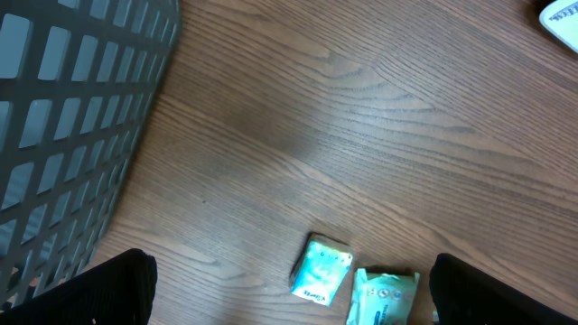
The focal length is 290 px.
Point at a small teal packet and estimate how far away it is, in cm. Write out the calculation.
Pixel: (384, 292)
Endpoints: (353, 296), (412, 301)
Apparent size = √((412 - 353)² + (301 - 296)²) = 59 px
True size ≈ 7.1 cm
Distance = focal length · true size / apparent size = 290 · 7.1 / 59 = 34.9 cm
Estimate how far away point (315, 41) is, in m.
0.310
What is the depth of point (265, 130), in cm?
33.1
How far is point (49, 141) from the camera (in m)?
0.160
